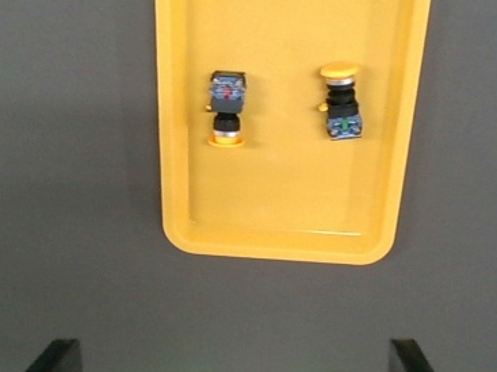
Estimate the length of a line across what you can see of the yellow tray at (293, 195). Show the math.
Physical span ~ 26.3 cm
Edge pixels: (159, 99), (412, 113)
Apparent span = sqrt((412 - 159)**2 + (113 - 99)**2) = 253 px
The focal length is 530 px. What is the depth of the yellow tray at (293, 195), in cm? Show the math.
Depth = focal length * physical span / apparent span = 530 * 26.3 / 253 = 55.1 cm
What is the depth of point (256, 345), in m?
0.695
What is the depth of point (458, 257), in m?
0.628
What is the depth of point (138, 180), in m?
0.619
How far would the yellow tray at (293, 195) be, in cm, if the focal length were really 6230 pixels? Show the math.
Depth = focal length * physical span / apparent span = 6230 * 26.3 / 253 = 647.6 cm
